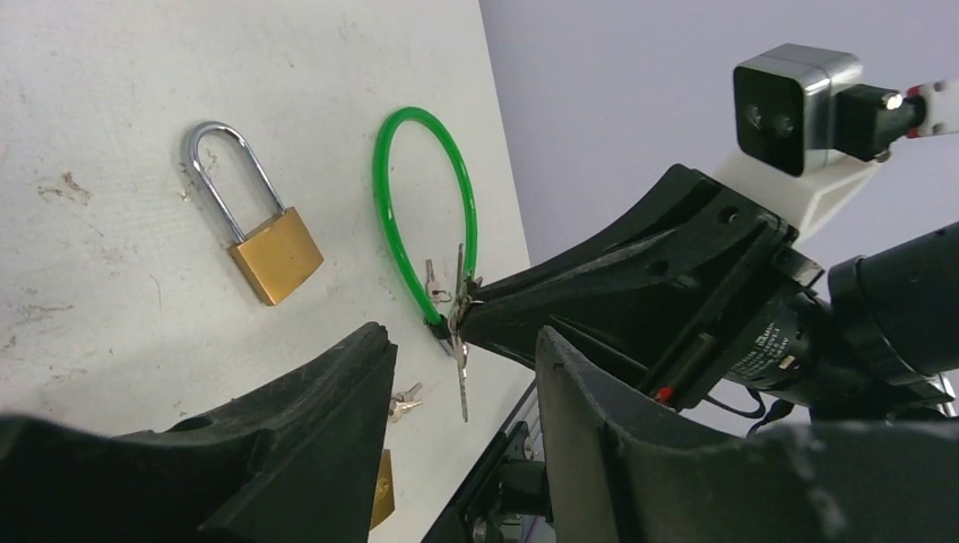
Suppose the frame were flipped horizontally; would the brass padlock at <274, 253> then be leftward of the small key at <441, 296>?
No
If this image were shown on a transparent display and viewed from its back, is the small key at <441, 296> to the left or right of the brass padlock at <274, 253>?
Left
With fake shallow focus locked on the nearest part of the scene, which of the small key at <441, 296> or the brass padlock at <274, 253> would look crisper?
The brass padlock
